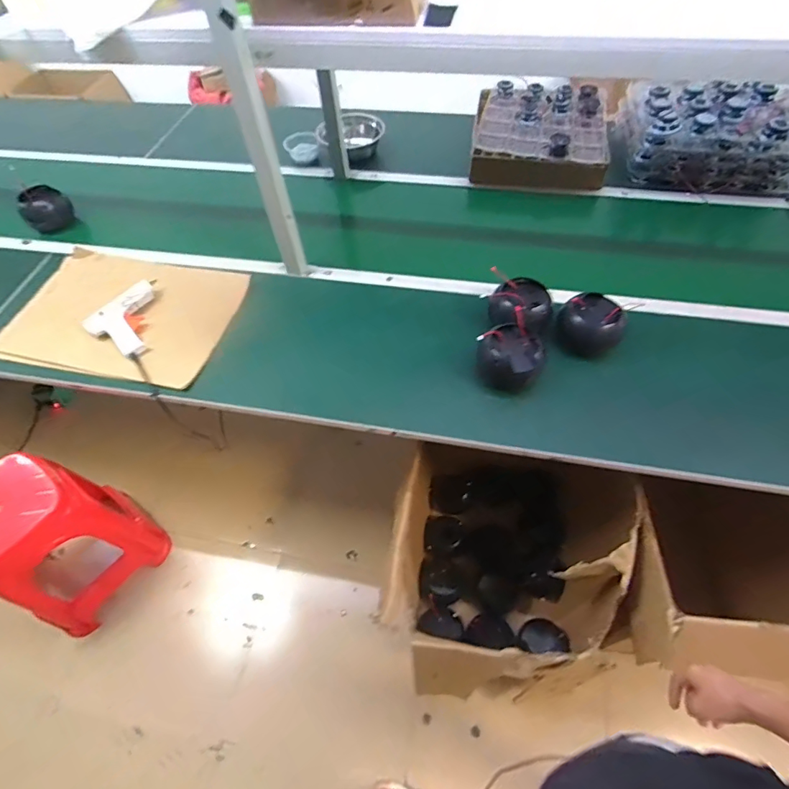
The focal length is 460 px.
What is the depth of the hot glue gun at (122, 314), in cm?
107.0
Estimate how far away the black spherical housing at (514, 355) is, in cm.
93.2
